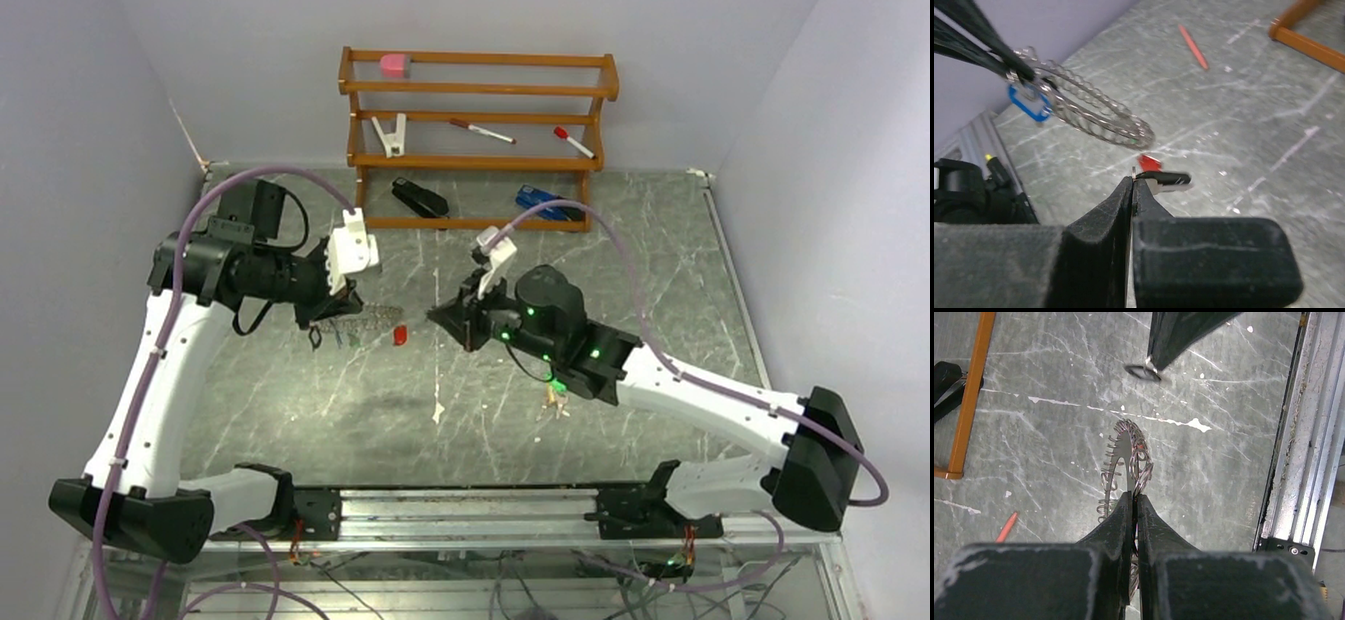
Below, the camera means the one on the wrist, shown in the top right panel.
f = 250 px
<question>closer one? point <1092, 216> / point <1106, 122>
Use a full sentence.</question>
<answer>Of the two, point <1092, 216> and point <1106, 122>, the one nearest the camera is point <1092, 216>.</answer>
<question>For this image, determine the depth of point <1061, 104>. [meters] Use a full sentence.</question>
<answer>From where the picture was taken, point <1061, 104> is about 0.167 meters away.</answer>
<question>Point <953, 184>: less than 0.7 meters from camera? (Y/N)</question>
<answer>Y</answer>
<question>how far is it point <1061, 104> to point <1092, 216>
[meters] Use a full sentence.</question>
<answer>As the crow flies, point <1061, 104> to point <1092, 216> is 0.103 meters.</answer>
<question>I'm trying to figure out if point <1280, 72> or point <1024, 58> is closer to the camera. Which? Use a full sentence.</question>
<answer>Measured from the camera, the closer of point <1280, 72> and point <1024, 58> is point <1024, 58>.</answer>
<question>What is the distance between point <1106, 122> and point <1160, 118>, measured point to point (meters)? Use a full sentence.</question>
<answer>Taking depth into account, point <1106, 122> and point <1160, 118> are 0.287 meters apart.</answer>
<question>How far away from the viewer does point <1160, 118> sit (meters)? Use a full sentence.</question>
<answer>The camera sees point <1160, 118> at a depth of 0.459 meters.</answer>
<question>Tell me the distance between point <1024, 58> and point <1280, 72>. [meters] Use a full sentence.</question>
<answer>The real-world distance between point <1024, 58> and point <1280, 72> is approximately 0.408 meters.</answer>
